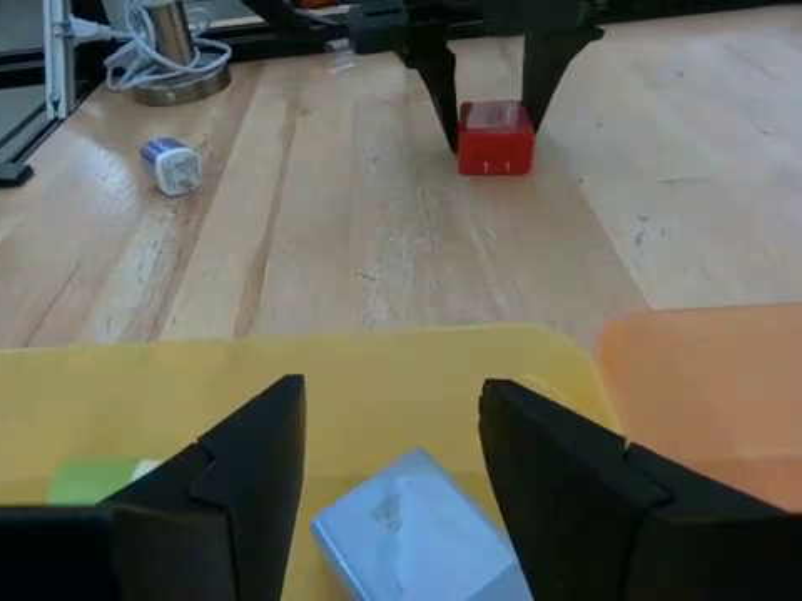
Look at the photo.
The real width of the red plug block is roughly 45 mm.
